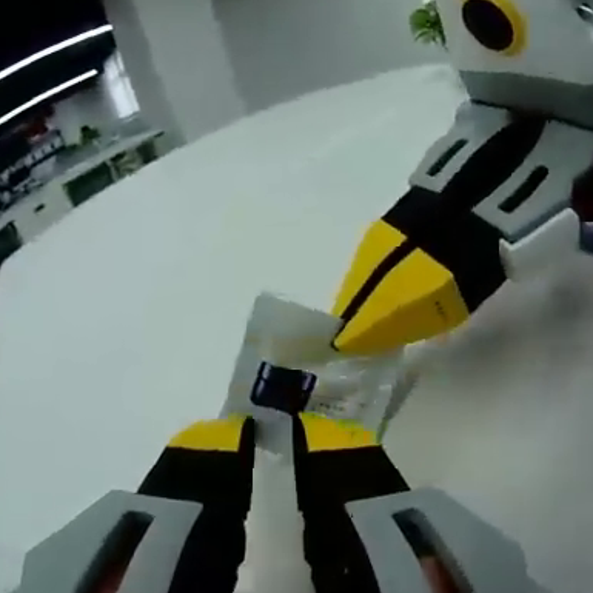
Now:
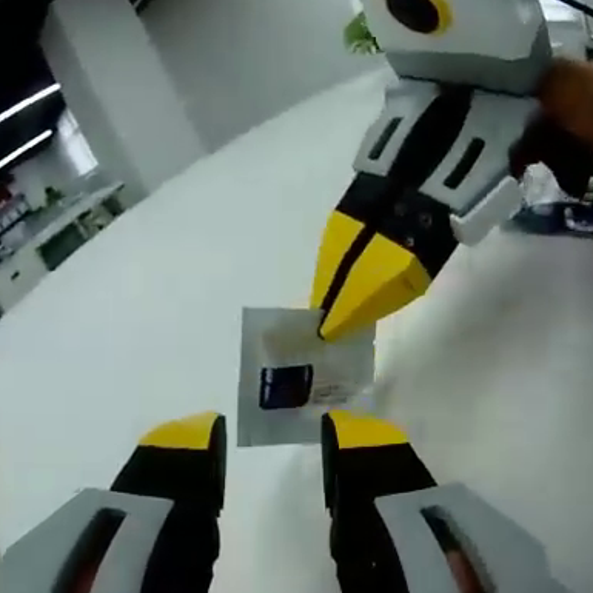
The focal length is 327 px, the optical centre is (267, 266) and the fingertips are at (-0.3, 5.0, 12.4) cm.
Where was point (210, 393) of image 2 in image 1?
[210, 380]
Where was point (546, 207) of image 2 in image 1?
out of view
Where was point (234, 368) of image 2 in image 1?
[234, 355]
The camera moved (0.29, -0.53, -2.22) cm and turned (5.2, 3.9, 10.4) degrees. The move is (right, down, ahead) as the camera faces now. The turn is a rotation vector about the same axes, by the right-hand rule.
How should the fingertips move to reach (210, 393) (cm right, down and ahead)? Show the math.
In image 1: (210, 380)
Lens distortion: too large to triangulate
Depth by eye ≈ 19.3 cm
Right of the camera ≈ -3.6 cm
Down from the camera ≈ 8.0 cm
From the fingertips = (right, down, depth) - fingertips = (-3.6, 8.0, 19.3) - (-0.3, 5.0, 12.4) = (-3.3, 3.0, 6.9) cm
Would closing now pinch that exact spot? no
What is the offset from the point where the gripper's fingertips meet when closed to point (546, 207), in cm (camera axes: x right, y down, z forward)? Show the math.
In image 1: out of view, so can't triangulate
Depth by eye ≈ 18.1 cm
Right of the camera ≈ 21.5 cm
Down from the camera ≈ -4.6 cm
From the fingertips = (right, down, depth) - fingertips = (21.5, -4.6, 18.1) - (-0.3, 5.0, 12.4) = (21.8, -9.6, 5.7) cm
Would closing now pinch that exact spot? no
